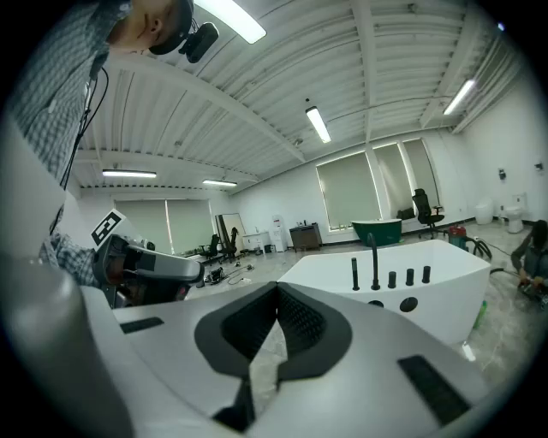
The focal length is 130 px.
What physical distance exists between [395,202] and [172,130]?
5.461 m

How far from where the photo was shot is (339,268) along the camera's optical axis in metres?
1.049

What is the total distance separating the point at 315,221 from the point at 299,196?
1.024m

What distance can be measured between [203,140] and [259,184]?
308.6cm

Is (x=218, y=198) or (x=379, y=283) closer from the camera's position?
(x=379, y=283)

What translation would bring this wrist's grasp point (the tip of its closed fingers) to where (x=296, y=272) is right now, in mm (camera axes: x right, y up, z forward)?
(200, -463, 1032)

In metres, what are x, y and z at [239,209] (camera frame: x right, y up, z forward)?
(-1.724, 0.386, 5.900)

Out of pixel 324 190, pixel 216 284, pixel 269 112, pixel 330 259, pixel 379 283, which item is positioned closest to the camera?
pixel 379 283

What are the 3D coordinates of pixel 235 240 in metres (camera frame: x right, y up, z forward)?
(-1.673, -0.981, 5.183)

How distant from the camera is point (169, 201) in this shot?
399.8cm

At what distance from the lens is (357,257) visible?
1.205m

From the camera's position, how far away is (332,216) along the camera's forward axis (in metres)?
3.970

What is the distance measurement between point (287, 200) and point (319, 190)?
47.82 inches

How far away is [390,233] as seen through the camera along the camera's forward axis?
2495mm

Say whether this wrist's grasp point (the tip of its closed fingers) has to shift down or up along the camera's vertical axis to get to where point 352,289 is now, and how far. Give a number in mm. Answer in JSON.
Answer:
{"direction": "down", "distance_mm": 391}

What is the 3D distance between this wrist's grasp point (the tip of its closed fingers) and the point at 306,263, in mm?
1357

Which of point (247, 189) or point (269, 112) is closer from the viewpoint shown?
point (269, 112)

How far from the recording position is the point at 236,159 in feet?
10.995

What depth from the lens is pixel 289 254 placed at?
4.004m

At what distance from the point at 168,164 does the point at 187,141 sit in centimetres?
92.6

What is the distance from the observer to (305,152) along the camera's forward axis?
3763 millimetres

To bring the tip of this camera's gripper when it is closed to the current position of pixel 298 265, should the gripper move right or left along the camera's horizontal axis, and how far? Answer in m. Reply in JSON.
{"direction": "right", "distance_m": 0.243}

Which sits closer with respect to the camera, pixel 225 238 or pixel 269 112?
pixel 269 112

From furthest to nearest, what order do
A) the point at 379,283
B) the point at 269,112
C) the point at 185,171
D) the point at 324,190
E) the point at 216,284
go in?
the point at 324,190
the point at 185,171
the point at 216,284
the point at 269,112
the point at 379,283

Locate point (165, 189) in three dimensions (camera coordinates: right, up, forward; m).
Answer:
(-3.972, 1.006, 3.744)

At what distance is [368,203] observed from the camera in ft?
11.031

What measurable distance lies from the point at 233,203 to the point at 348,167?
5132mm
